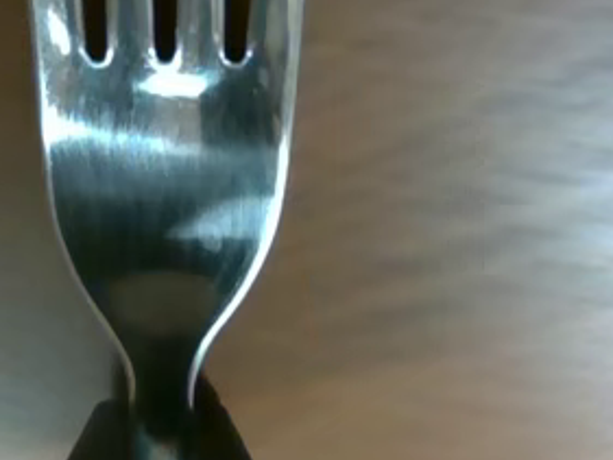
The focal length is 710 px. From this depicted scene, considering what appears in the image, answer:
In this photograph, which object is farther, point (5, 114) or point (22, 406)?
point (22, 406)

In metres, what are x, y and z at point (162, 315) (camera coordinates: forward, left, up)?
(0.081, 0.017, -0.010)

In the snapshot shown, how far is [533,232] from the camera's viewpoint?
0.086 m

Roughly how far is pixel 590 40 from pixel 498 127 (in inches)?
0.46

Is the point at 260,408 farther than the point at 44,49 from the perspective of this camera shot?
Yes

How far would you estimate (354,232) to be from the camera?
0.277ft

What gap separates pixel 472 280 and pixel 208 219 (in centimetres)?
3.3

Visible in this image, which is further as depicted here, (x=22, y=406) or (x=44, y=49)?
(x=22, y=406)

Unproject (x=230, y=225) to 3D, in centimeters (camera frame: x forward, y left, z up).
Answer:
(7.5, 0.8, 0.0)

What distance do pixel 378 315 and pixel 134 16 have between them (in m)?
0.047

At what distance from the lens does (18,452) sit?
0.099m

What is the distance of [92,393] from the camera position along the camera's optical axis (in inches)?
3.71

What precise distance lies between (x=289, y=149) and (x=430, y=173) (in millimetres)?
17

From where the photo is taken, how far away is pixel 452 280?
0.089 meters

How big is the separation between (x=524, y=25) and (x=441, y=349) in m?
0.040

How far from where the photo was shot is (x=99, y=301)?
79mm

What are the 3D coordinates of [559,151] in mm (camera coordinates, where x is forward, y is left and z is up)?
(81, -26, 9)

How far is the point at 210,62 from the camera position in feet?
0.221

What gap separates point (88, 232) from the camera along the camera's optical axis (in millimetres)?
74

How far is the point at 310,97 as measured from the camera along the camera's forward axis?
0.074 meters
